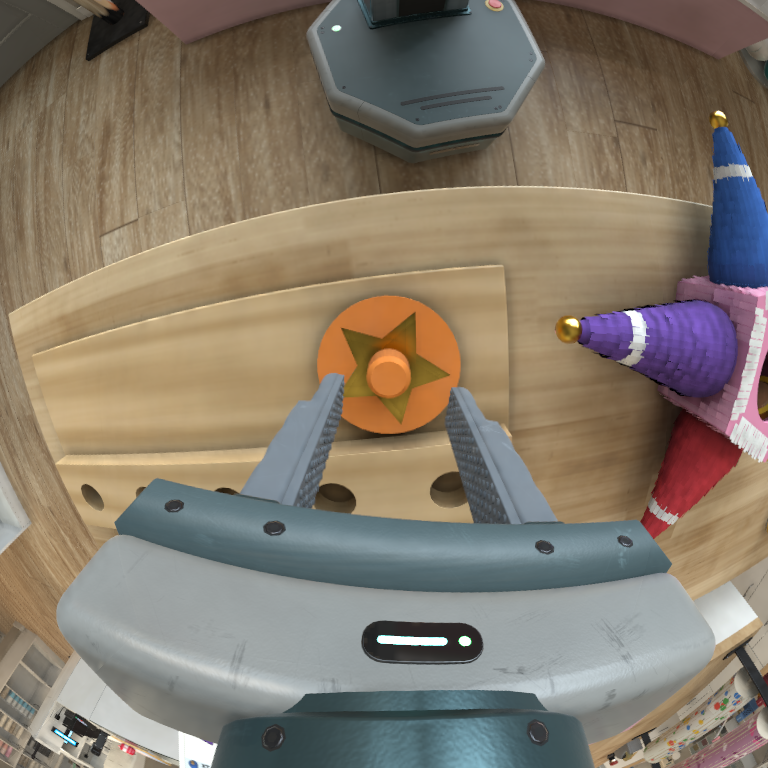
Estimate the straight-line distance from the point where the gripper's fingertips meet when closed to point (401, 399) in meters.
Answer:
0.063

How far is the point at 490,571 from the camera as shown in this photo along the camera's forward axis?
0.204ft

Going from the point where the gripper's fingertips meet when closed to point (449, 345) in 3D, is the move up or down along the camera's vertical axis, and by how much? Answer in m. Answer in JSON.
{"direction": "up", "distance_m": 0.037}

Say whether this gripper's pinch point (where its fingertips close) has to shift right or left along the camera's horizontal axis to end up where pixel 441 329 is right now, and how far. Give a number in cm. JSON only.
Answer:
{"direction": "right", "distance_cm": 3.4}

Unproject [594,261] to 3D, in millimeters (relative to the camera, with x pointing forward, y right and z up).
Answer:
(252, 174, 101)

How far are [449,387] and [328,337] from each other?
97 mm

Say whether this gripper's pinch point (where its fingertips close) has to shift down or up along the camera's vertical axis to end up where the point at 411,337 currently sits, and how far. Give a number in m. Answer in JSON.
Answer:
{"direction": "up", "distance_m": 0.042}

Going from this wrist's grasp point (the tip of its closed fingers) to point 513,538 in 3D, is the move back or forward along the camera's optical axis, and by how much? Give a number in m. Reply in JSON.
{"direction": "back", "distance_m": 0.136}

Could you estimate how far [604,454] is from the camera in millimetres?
310

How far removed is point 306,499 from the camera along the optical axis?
0.111m

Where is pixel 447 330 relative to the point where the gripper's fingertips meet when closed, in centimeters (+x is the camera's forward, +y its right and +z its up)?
(4.6, 3.9, 4.7)

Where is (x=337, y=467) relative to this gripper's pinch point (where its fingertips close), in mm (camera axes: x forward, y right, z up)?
(74, -44, -57)

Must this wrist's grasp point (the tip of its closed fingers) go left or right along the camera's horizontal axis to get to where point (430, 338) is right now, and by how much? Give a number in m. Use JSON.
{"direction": "right", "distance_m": 0.026}

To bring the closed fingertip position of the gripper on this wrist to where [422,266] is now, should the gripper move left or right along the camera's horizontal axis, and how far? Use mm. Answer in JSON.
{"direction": "right", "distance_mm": 22}

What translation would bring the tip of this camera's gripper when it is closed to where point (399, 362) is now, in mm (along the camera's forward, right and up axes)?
(31, 3, 23)

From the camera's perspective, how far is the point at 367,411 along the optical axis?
10.84 inches

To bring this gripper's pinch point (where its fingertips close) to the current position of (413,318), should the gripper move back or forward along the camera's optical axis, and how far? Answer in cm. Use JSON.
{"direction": "forward", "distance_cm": 4.3}

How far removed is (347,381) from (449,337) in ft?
0.267

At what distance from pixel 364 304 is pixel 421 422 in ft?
0.327

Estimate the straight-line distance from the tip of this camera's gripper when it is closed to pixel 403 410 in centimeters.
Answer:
6.7
